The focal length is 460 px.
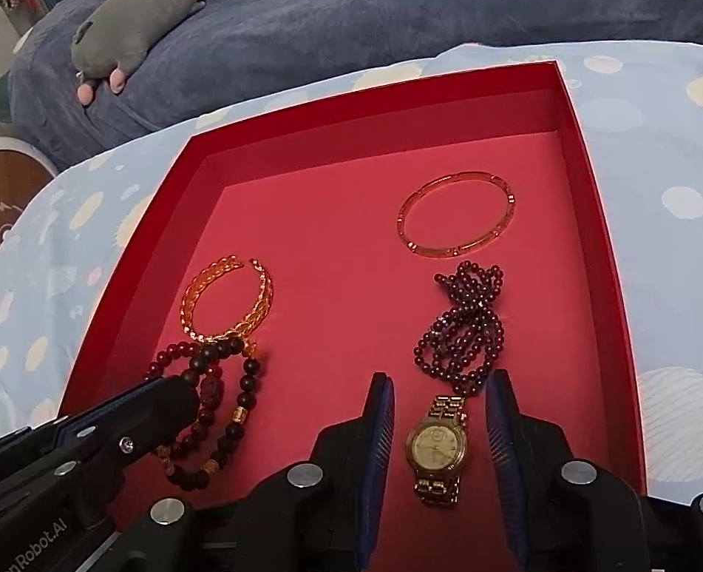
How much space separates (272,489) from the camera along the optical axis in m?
0.079

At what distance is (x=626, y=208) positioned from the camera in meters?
0.193

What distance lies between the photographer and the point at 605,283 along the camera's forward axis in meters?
0.138

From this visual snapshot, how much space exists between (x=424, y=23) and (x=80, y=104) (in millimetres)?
891

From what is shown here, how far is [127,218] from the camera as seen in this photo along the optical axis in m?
0.382

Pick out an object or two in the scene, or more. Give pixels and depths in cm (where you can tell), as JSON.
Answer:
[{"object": "red tray", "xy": [607, 251], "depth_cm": 13.2}, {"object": "gold watch", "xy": [438, 453], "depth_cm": 14.9}, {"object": "purple bead strand", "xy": [463, 329]}, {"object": "thin orange bangle", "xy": [457, 216]}]

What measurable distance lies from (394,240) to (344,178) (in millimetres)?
70

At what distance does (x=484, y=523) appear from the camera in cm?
14.1

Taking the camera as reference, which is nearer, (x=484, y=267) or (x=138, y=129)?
(x=484, y=267)

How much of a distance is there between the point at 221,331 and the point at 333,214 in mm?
92

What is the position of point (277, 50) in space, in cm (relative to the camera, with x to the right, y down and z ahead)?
(-15.4, -43.3, 77.3)

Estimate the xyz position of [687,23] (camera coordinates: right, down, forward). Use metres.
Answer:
(0.526, -0.438, 0.506)

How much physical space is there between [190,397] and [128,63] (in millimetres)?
1079

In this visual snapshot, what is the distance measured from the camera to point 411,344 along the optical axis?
19.6cm

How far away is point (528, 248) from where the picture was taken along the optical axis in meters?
0.201

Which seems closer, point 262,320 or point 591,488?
point 591,488

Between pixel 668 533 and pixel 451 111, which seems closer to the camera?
pixel 668 533

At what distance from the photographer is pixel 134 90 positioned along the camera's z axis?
92.4 cm
